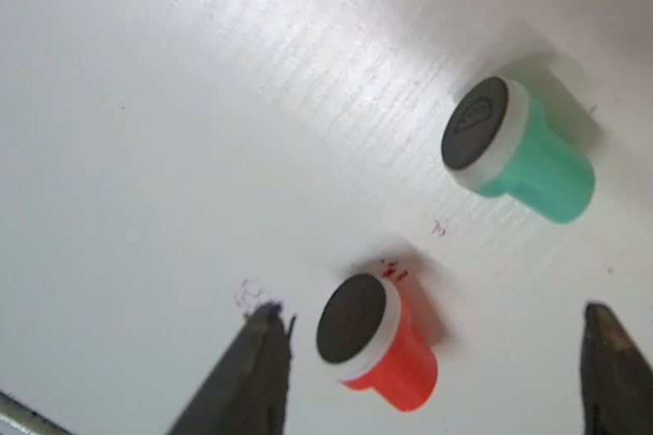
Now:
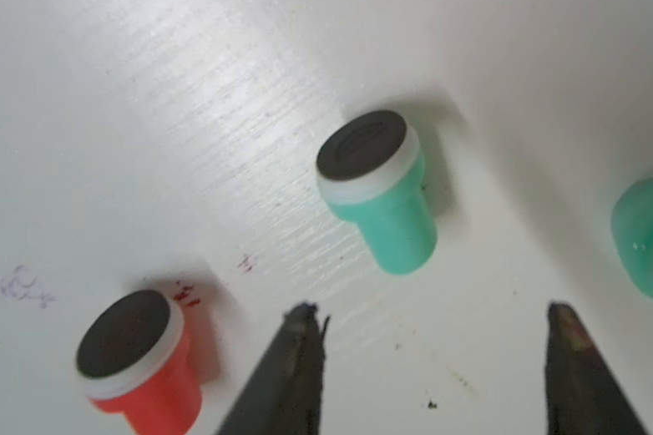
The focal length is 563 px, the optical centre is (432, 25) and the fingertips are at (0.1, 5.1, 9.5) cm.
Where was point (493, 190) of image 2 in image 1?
[652, 104]
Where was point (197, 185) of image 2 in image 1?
[372, 168]
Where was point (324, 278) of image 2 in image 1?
[515, 226]
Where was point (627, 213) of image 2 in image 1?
out of view
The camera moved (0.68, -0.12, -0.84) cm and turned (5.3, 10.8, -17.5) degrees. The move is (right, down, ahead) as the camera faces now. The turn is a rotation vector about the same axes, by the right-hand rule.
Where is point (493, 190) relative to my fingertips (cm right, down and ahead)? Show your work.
In image 1: (652, 104)
Lens distortion: small
With the camera's turn undone = (652, 104) rotated by (-5.3, -10.8, 17.5) degrees = (502, 198)
Shift in x = 502 − 493 = 9 px, too small to triangulate
Depth ≈ 15.7 cm
Right of the camera ≈ 1.7 cm
Down from the camera ≈ 4.3 cm
From the fingertips = (right, down, depth) − fingertips = (1.7, 4.3, 15.7) − (0.1, 5.1, 9.5) = (1.6, -0.8, 6.2) cm
Between the fingers? no
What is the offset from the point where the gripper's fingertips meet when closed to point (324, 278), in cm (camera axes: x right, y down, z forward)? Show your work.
In image 1: (515, 226)
Lens distortion: small, but non-square pixels can throw off triangulation
Depth ≈ 16.3 cm
Right of the camera ≈ -3.1 cm
Down from the camera ≈ 6.9 cm
From the fingertips = (right, down, depth) − fingertips = (-3.1, 6.9, 16.3) − (0.1, 5.1, 9.5) = (-3.2, 1.8, 6.8) cm
Between the fingers? no
